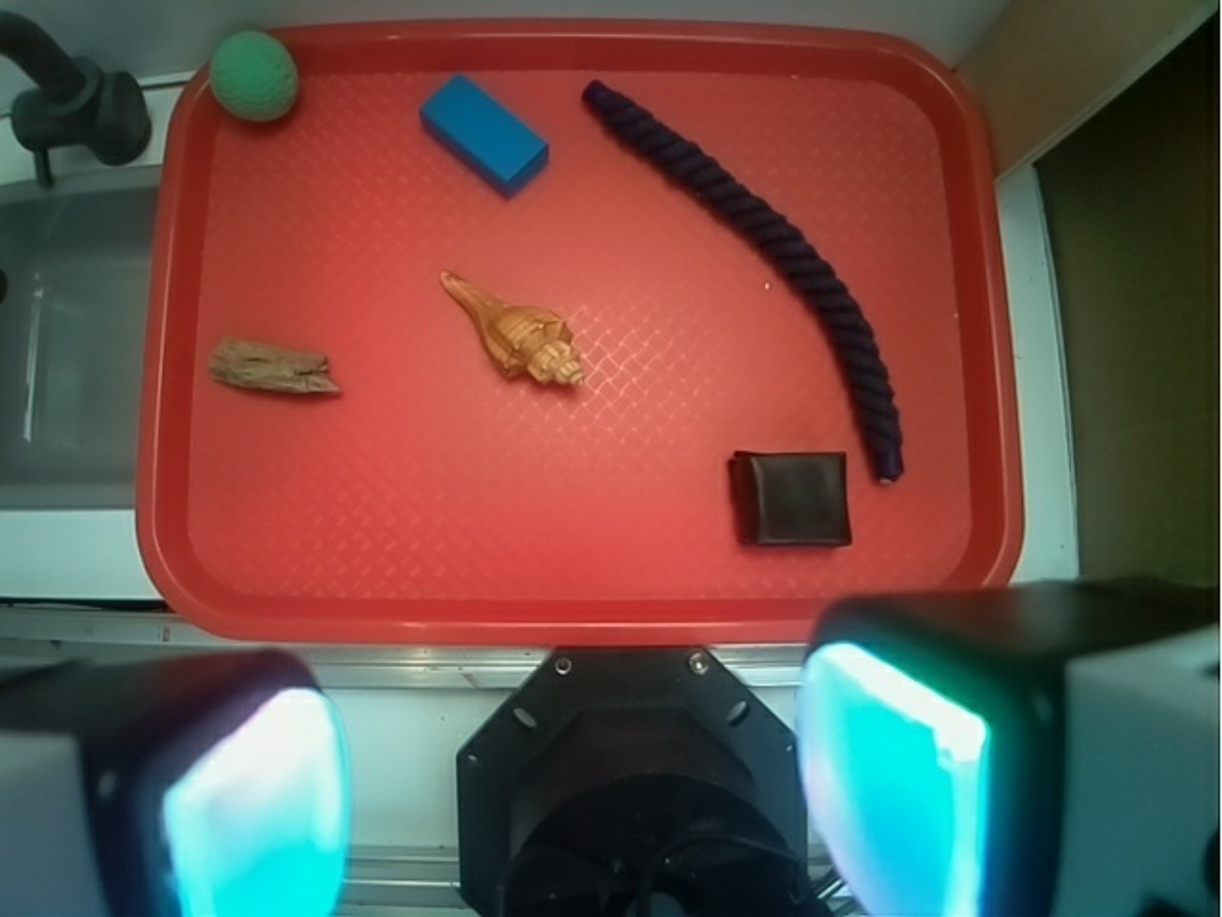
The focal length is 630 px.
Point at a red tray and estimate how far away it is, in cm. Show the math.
Location: (575, 554)
Endpoints: (147, 334), (1007, 334)
Size in pixels = 1007 − 147 = 860 px
Physical size ≈ 40.7 cm
Depth = focal length × physical size / size in pixels = 630 × 40.7 / 860 = 29.8 cm
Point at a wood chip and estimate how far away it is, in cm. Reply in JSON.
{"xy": [273, 369], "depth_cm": 27.8}
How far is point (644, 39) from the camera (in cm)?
29.9
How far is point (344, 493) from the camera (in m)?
0.290
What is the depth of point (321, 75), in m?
0.305
